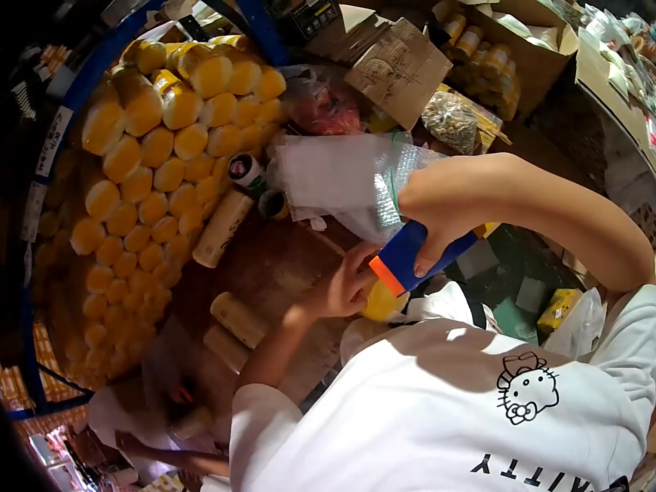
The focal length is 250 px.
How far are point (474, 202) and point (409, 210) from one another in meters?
0.063

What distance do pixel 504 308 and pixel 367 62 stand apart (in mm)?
1355

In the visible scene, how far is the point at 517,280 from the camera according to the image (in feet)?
3.720

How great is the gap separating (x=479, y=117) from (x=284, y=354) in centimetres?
79.6

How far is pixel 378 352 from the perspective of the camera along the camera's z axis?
12.81 inches

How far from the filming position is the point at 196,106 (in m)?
0.418

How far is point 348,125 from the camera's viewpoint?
2.027ft

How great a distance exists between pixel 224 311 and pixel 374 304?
460 millimetres

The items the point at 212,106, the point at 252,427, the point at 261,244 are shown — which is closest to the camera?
the point at 252,427

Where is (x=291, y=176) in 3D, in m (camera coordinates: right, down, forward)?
(-0.090, -0.169, 0.599)

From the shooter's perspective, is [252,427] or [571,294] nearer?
[252,427]

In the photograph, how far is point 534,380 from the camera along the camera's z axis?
142mm

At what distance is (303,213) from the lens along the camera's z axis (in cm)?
60.8

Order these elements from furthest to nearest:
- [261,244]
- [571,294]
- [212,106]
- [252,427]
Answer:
[571,294] > [261,244] > [212,106] > [252,427]

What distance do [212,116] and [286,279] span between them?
1.527 feet

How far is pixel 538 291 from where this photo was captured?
1.095 metres

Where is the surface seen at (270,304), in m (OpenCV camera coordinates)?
(-0.166, 0.166, 0.697)

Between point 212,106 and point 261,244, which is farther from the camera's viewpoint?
point 261,244

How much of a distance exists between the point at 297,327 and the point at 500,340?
11.09 inches

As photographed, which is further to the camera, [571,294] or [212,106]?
[571,294]

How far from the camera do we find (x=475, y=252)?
118.6 cm

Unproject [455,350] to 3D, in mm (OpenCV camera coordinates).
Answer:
(156, 132, 266)

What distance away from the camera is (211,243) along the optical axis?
685 millimetres
